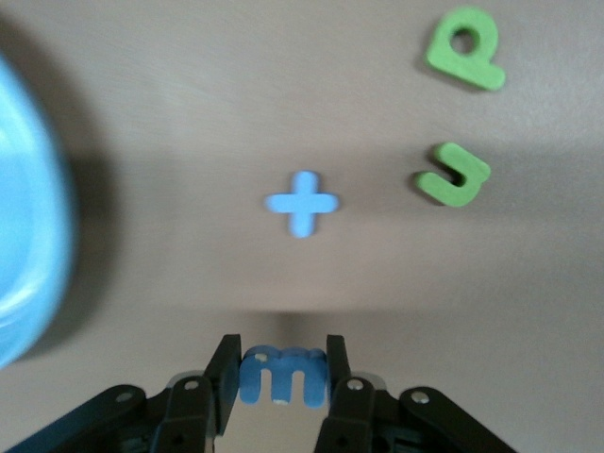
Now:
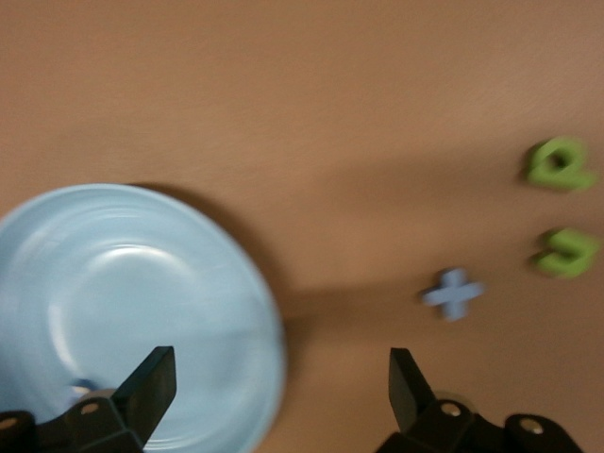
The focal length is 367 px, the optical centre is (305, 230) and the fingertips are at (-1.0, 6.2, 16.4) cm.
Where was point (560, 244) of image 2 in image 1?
[443, 164]
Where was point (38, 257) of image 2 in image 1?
out of view
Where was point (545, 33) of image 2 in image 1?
out of view
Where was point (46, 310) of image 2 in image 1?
out of view
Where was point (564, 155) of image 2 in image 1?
[471, 36]
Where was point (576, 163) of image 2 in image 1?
[483, 52]
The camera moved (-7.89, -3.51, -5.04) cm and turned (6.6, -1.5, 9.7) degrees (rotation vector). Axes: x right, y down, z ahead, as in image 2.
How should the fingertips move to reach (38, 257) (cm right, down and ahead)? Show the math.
Same point in image 1: out of view, so can't triangulate
Depth by eye ≈ 22.8 cm
Right of the camera ≈ -16.8 cm
Down from the camera ≈ 1.7 cm
Offset = (right, down, depth) - fingertips = (-16.8, 1.7, 22.8) - (-1.0, 6.2, 16.4) = (-15.8, -4.5, 6.4) cm
Would the fingertips close on that exact spot? no
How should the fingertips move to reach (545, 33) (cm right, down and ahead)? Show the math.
Same point in image 1: out of view, so can't triangulate
Depth by eye ≈ 19.5 cm
Right of the camera ≈ 12.9 cm
Down from the camera ≈ -10.6 cm
Offset = (right, down, depth) - fingertips = (12.9, -10.6, 19.5) - (-1.0, 6.2, 16.4) = (13.9, -16.8, 3.1) cm
Would the fingertips close on that exact spot? no
